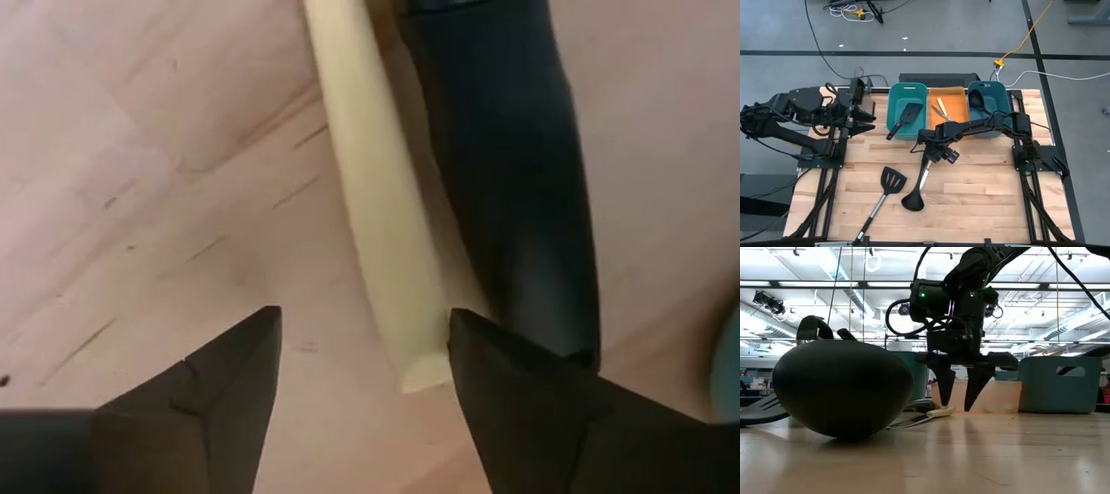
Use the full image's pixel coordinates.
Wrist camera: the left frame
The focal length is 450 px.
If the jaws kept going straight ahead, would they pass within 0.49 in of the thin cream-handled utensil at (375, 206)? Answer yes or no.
No.
